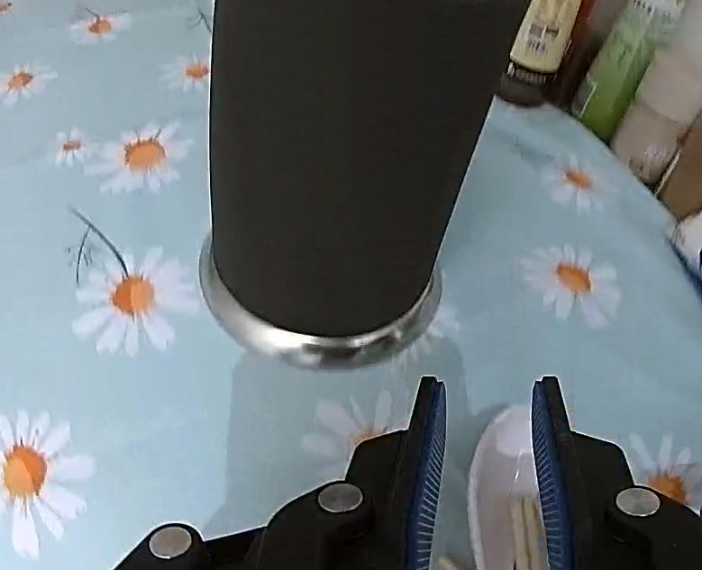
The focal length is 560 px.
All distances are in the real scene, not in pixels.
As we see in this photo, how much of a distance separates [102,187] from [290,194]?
169 mm

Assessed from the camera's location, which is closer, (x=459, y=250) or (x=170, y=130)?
(x=459, y=250)

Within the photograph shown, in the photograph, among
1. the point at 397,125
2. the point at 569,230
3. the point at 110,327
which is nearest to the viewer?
the point at 397,125

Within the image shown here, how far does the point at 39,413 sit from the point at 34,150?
0.182 metres

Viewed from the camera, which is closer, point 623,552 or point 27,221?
point 623,552

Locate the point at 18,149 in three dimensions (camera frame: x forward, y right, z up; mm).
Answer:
(307, -221, 80)

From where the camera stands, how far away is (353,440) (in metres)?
0.220

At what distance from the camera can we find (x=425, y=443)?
0.098 m

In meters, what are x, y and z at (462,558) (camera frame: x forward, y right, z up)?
(0.190, 0.037, -0.104)

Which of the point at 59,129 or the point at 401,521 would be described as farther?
the point at 59,129

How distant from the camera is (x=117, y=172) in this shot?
305 millimetres

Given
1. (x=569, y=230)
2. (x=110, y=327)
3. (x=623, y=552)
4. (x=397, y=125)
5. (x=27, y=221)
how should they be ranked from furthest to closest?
(x=569, y=230)
(x=27, y=221)
(x=110, y=327)
(x=397, y=125)
(x=623, y=552)

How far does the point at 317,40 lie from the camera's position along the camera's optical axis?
139 mm

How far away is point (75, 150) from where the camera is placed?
0.312 meters

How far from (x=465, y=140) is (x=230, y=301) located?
0.413 feet

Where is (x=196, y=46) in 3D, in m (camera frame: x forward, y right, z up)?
(0.411, -0.134, 0.186)

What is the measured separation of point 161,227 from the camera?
11.10 inches

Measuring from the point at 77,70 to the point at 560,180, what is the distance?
1.212 feet

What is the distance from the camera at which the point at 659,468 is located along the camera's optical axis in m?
0.220

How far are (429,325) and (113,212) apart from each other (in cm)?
17.9

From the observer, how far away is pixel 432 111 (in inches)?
6.32

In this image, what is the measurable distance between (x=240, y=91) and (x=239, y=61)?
0.010 metres

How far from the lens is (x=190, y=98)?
1.185 ft
